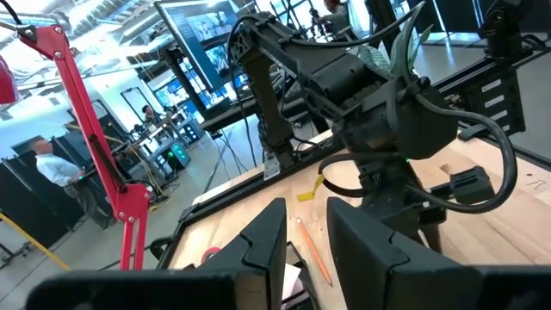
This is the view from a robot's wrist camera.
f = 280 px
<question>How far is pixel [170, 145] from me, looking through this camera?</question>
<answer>491.6 centimetres.</answer>
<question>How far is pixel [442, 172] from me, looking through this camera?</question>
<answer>47.1 centimetres.</answer>
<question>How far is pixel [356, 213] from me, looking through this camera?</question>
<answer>8.7 centimetres.</answer>
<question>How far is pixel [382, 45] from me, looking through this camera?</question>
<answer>64.0 centimetres.</answer>
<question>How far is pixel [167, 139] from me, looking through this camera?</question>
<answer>494.8 centimetres.</answer>
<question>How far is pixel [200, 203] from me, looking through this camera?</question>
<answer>87.2 centimetres.</answer>
